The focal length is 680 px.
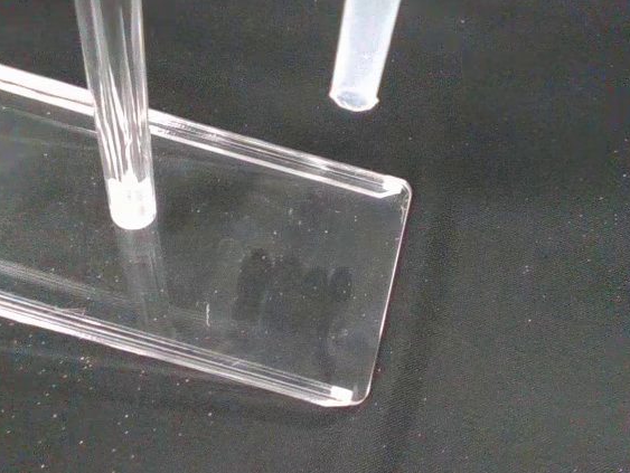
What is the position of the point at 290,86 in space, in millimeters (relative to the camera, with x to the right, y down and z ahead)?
(-11, -67, 307)

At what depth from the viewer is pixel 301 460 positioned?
22.1 centimetres

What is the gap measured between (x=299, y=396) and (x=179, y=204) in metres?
0.092

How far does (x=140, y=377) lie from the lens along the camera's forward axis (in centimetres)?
23.4

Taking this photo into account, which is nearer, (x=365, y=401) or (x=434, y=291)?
(x=365, y=401)

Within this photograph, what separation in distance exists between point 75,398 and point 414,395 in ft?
0.375

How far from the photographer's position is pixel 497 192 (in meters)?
0.280

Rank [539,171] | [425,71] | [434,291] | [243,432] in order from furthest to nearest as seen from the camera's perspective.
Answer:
1. [425,71]
2. [539,171]
3. [434,291]
4. [243,432]

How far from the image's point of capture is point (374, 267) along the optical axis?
25.9 cm

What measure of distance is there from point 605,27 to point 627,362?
0.573 ft

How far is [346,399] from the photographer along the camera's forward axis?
0.232 metres

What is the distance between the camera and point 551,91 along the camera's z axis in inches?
12.21

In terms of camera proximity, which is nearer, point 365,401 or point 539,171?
point 365,401

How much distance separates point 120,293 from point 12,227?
52 millimetres

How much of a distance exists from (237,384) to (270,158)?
3.85 inches

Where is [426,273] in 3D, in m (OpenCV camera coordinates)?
(0.043, 0.014, 0.259)

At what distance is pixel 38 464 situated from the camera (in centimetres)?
21.9

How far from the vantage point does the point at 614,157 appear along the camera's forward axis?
0.956 feet

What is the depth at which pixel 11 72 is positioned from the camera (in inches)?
12.03

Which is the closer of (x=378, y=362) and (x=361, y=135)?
(x=378, y=362)

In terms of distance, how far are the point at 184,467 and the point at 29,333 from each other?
0.242ft

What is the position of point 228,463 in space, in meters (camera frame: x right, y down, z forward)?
(-0.028, 0.073, 0.220)

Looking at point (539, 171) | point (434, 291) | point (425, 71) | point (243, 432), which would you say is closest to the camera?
point (243, 432)
